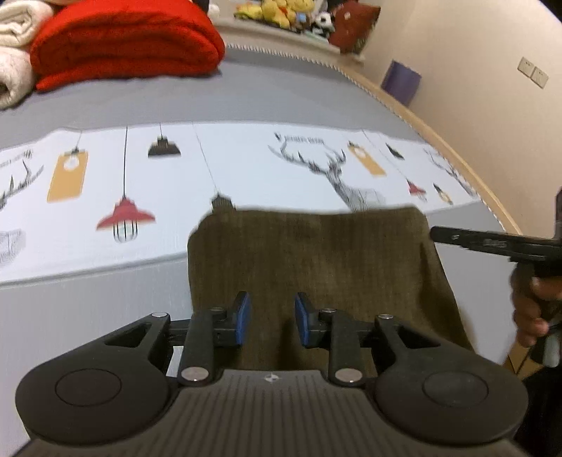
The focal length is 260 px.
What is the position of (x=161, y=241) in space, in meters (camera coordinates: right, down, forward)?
(-0.133, 0.007, 0.289)

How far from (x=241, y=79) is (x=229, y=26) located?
1.817ft

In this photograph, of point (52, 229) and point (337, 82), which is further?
point (337, 82)

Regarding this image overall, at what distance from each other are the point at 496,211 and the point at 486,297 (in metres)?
0.515

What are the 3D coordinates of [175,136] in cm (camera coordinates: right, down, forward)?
(-18.0, -18.1, 43.1)

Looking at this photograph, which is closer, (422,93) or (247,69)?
(247,69)

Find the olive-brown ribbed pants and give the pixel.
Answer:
(316, 253)

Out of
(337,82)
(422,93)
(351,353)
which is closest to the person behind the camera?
(351,353)

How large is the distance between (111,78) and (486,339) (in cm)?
108.4

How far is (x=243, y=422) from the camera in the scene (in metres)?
0.045

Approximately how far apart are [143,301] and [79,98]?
1.869 ft

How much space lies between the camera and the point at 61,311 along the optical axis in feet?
0.637

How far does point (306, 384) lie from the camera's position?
0.193 ft

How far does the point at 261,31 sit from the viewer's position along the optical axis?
1.011m

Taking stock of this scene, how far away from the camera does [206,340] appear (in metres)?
0.079

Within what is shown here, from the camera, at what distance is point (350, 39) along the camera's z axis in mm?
1146

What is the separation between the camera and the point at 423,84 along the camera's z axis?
116.8 centimetres

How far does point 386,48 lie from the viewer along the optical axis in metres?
1.206

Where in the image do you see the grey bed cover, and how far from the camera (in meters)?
[105, 316], 0.211 meters
